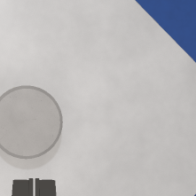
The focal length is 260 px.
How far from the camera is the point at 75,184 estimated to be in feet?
1.111

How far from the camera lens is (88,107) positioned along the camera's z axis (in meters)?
0.351

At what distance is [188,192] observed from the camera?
1.292ft

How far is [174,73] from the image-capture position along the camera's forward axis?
0.396 m
